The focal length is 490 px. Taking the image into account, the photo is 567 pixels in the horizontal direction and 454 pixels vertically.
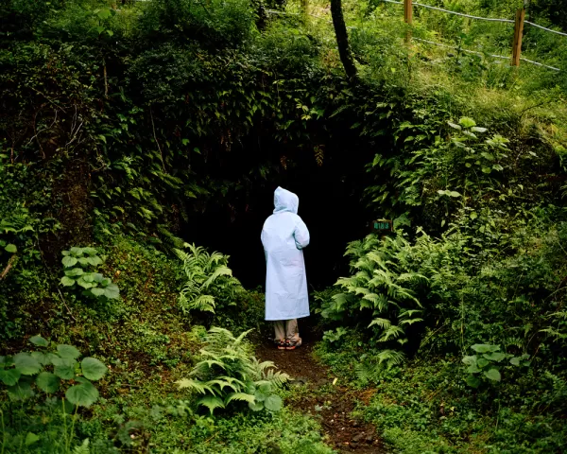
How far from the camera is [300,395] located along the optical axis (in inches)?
263

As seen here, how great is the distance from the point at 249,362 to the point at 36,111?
4901mm

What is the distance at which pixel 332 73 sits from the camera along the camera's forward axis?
10273 mm

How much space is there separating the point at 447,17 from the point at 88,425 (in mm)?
14737

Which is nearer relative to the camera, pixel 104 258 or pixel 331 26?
pixel 104 258

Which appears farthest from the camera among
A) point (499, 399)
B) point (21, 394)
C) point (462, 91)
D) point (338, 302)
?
point (462, 91)

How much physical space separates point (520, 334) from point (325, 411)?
261 centimetres

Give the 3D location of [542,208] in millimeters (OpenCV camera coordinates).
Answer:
(4176, -297, 7859)

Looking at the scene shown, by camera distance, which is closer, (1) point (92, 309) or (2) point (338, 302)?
(1) point (92, 309)

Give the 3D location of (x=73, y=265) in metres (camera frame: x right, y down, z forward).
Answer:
(-2.76, 0.50, 6.41)

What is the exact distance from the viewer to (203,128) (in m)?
9.19

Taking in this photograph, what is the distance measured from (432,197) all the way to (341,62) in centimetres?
381

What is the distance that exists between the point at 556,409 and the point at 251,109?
715cm

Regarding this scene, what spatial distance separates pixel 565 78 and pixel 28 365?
39.7ft

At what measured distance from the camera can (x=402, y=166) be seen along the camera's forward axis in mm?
9211

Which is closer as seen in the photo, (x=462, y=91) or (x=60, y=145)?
(x=60, y=145)

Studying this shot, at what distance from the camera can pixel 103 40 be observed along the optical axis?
8.59 m

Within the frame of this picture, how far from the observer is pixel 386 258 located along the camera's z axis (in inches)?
321

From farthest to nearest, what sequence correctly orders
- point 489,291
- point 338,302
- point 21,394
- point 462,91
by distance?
point 462,91 > point 338,302 > point 489,291 > point 21,394

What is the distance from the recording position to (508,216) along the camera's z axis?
7.84 m

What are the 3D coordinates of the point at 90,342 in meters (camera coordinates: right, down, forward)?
(-2.34, 1.40, 5.92)

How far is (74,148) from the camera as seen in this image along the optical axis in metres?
7.32

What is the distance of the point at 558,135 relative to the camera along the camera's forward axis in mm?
8695
